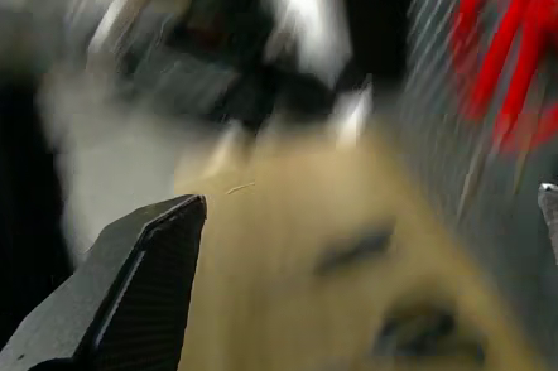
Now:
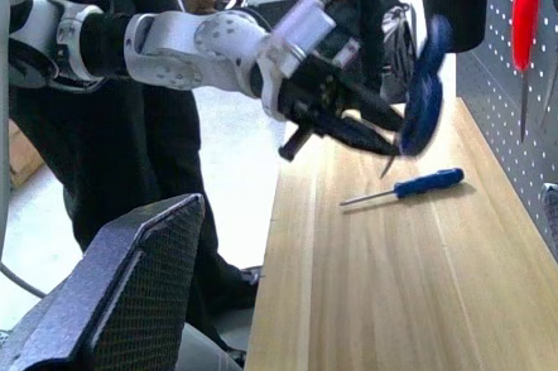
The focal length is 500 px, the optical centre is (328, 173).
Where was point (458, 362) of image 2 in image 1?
out of view
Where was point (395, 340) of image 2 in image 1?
out of view
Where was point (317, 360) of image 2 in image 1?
out of view
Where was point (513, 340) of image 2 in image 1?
out of view
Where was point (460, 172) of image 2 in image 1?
[389, 229]
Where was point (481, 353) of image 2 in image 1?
out of view
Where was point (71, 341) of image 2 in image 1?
on the gripper
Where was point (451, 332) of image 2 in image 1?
out of view
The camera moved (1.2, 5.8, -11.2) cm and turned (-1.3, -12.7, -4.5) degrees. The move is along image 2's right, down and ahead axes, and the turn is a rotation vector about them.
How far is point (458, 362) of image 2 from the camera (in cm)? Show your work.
In image 1: out of view, so can't triangulate
Depth ≈ 39.3 cm
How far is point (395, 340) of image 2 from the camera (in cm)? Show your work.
In image 1: out of view, so can't triangulate
Depth ≈ 42.0 cm
